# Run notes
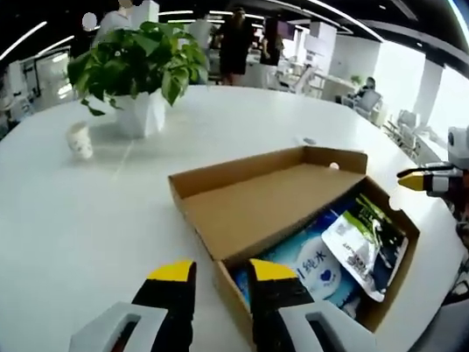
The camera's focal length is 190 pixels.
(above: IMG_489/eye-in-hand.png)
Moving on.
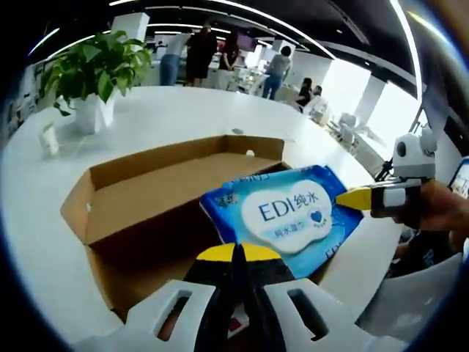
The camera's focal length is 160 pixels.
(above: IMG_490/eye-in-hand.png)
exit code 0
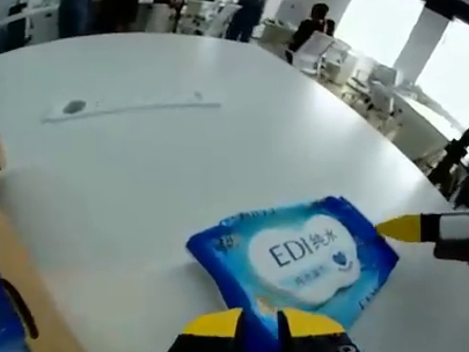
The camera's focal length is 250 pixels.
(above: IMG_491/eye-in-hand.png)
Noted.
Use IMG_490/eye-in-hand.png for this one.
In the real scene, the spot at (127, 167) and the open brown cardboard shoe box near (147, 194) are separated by 99 mm, point to point.
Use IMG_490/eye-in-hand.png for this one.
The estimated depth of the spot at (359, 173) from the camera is 576 mm.
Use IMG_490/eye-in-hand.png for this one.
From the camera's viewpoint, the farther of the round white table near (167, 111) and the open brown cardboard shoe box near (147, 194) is the round white table.
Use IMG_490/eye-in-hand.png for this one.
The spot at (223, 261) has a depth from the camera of 82 mm.
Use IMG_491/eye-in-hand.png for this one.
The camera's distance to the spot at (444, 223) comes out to 157 mm.
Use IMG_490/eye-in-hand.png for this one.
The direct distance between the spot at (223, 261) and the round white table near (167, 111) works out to 561 mm.
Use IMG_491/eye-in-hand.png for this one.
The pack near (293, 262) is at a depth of 172 mm.
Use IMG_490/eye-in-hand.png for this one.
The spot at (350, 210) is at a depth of 156 mm.
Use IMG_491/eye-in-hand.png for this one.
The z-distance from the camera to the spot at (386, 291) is 206 mm.
